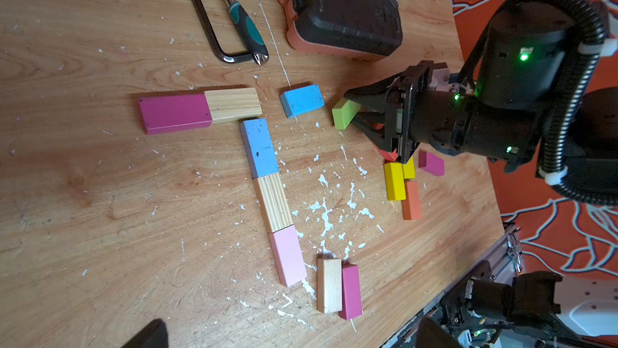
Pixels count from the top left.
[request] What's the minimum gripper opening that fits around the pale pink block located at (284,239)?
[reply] 32 mm
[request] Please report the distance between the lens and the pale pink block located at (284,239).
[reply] 281 mm
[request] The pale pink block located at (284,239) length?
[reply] 59 mm
